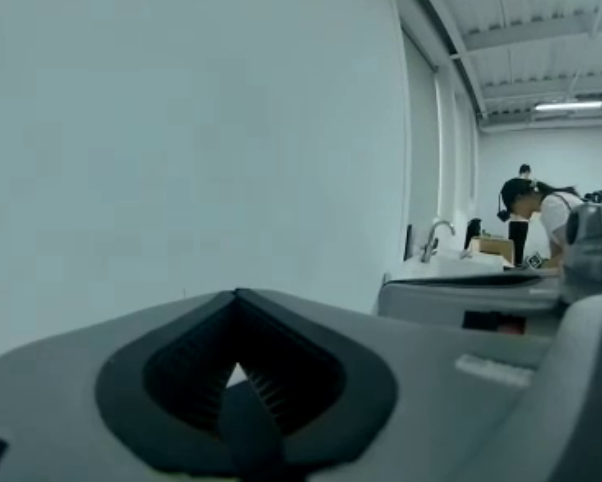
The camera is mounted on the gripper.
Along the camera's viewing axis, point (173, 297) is 460 mm out.
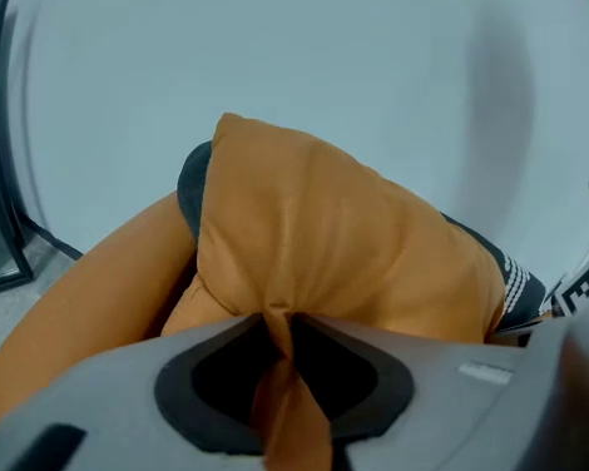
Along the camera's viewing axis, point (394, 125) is 277 mm out.
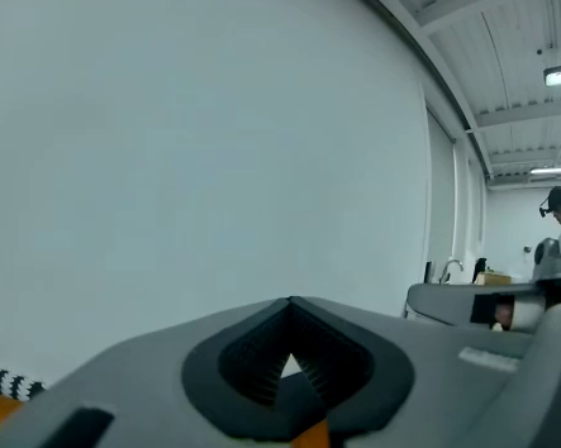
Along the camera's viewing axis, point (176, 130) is 399 mm out.
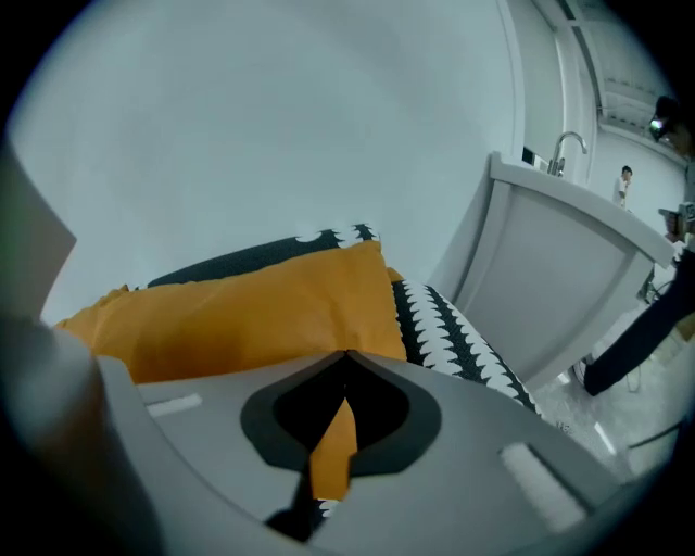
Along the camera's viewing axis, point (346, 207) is 305 mm out.
